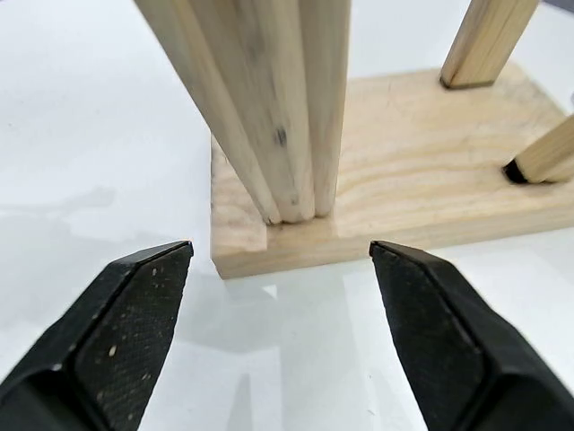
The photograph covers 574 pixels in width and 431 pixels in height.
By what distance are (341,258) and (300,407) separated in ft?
0.249

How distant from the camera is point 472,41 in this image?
167 millimetres

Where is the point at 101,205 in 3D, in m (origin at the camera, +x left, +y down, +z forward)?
(0.128, -0.020, 0.193)

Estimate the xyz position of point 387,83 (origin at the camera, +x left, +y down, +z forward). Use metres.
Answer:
(-0.076, -0.110, 0.200)

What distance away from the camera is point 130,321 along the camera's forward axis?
0.208ft

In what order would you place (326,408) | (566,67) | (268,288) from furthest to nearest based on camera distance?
(566,67), (268,288), (326,408)

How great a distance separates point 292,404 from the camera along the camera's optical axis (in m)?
0.127

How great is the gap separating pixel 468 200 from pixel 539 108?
3.96 inches

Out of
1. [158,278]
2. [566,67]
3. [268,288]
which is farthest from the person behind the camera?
[566,67]

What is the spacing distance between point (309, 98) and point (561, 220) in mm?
169

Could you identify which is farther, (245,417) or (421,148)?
(421,148)

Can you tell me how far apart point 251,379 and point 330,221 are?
8.8 centimetres

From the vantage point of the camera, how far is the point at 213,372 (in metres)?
0.135

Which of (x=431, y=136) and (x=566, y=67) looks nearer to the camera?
(x=431, y=136)

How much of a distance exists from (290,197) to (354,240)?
0.044 metres

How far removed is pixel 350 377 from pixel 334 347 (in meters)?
0.015

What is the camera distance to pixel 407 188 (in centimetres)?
15.0

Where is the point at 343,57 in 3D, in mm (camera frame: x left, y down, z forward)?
(-15, -45, 70)

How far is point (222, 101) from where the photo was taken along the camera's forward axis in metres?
0.074

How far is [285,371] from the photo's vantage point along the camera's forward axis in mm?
133

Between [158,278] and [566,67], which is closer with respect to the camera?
[158,278]

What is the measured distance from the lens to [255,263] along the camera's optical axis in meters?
0.148

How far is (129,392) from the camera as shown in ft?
0.204
